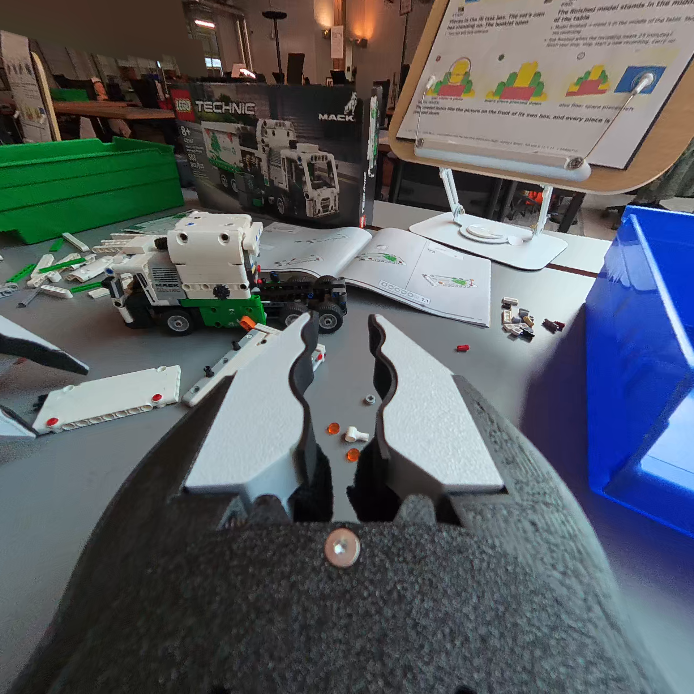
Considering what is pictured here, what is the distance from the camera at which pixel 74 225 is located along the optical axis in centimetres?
47.0

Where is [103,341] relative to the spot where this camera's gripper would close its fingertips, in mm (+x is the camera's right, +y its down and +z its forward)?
(-231, 10, 125)

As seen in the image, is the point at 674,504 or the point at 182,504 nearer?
the point at 182,504

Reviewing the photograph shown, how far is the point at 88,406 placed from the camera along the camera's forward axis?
8.39 inches

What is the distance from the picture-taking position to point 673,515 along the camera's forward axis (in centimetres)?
14.0

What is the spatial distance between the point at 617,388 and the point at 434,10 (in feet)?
1.772

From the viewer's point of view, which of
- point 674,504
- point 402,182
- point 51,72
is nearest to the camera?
point 674,504

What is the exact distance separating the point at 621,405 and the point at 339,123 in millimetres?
453

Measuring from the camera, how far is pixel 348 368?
257mm

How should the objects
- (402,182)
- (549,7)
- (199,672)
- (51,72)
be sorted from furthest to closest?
1. (51,72)
2. (402,182)
3. (549,7)
4. (199,672)

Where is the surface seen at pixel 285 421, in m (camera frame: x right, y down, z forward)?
(-0.016, 0.020, 0.078)

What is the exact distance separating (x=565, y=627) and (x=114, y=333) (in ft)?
1.180

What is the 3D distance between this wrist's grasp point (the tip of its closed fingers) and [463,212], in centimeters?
50.1

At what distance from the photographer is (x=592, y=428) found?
20.2 centimetres

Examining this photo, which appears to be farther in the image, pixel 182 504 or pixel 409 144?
pixel 409 144

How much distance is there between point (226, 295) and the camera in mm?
245

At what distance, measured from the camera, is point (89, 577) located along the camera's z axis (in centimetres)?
4.9

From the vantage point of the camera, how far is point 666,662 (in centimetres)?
12.5

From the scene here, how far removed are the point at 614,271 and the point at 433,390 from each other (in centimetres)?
29.8

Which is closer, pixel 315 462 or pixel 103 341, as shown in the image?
pixel 315 462

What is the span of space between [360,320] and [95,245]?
0.415 m

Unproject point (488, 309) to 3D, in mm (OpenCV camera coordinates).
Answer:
(160, -43, 331)

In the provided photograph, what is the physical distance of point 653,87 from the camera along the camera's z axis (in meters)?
0.286

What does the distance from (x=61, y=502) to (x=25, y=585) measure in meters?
0.039

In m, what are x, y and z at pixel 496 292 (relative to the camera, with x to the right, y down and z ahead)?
(0.185, -0.067, 0.361)

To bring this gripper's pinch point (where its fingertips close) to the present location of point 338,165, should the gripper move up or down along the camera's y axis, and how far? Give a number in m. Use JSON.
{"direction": "up", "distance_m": 0.260}

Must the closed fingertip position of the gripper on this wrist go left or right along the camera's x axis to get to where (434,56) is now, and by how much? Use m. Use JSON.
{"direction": "right", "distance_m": 0.121}
